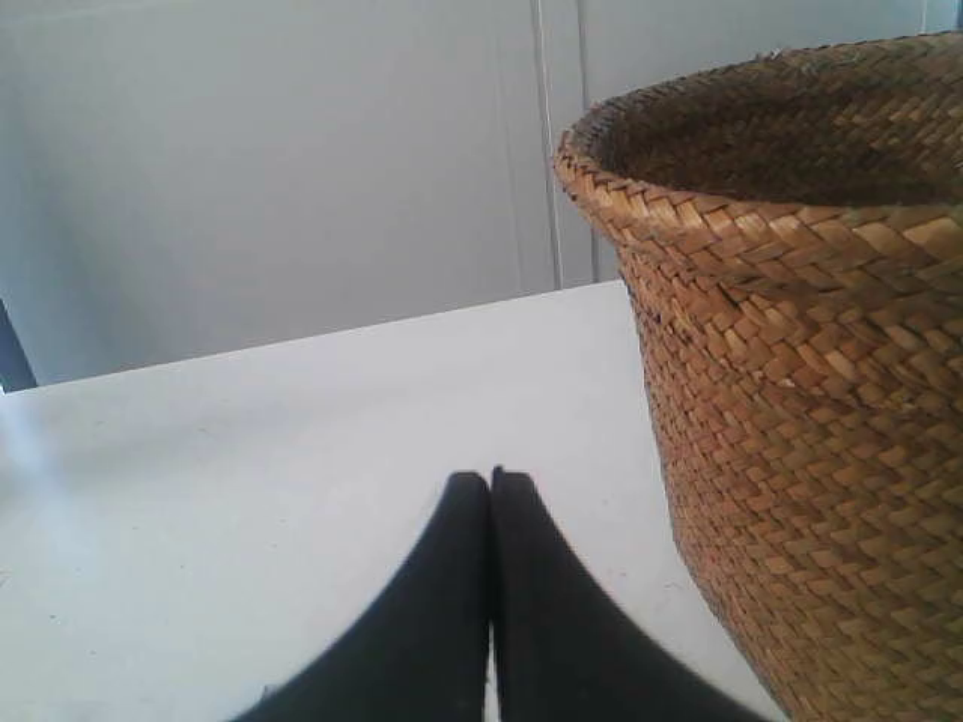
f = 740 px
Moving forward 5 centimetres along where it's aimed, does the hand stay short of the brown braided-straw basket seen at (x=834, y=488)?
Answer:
yes
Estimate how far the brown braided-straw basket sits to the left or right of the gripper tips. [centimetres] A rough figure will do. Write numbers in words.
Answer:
right by ten centimetres
